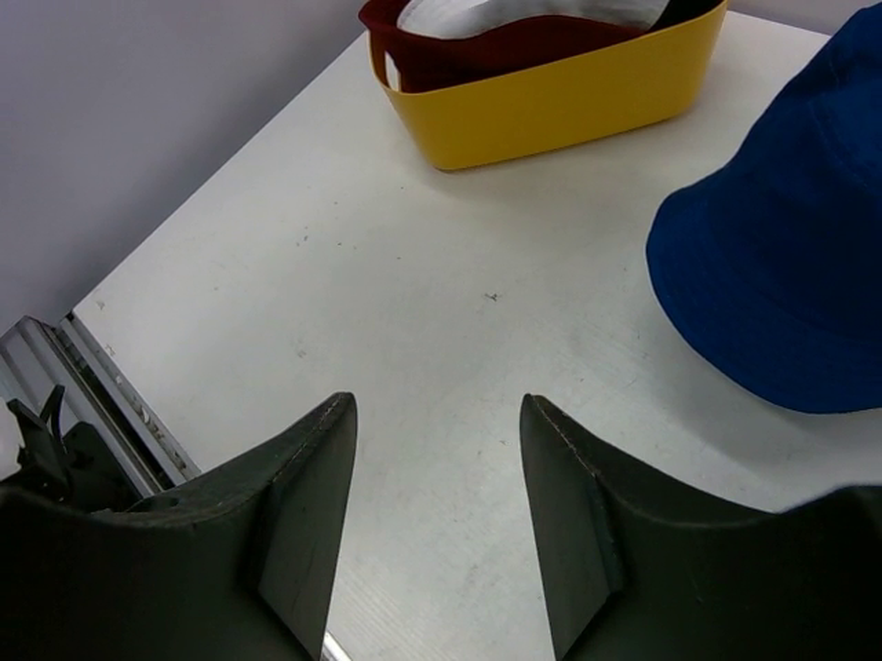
### How far away from the viewer does the blue hat sit in millimetres? A rough figure will do.
Roughly 274 millimeters.

### Which of these is nearer to the robot's fingertips: the yellow plastic basket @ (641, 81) or the blue brim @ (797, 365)?
The blue brim.

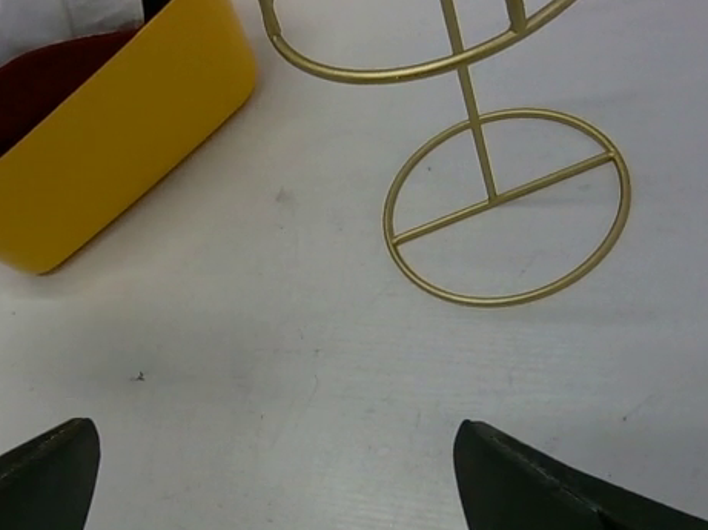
### How far away from the viewer does the yellow plastic basket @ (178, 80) sit in millimetres? A rough figure will do.
Roughly 450 millimeters.

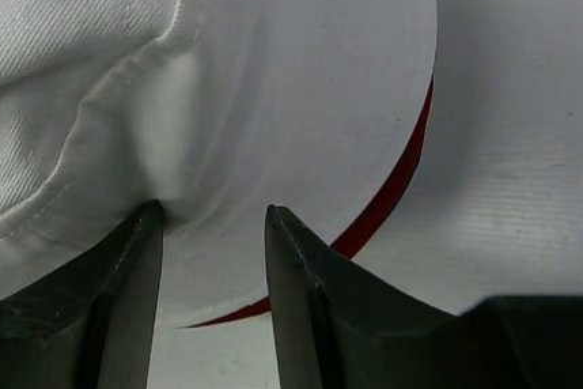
### How far away from the viewer does the white hat sit in millimetres? A rough figure will do.
Roughly 104 millimeters.

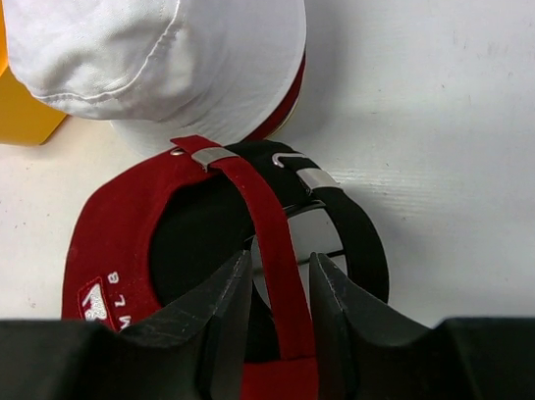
### How far away from the viewer does the red fabric baseball cap @ (157, 229) sit in millimetres? A rough figure will do.
Roughly 175 millimeters.

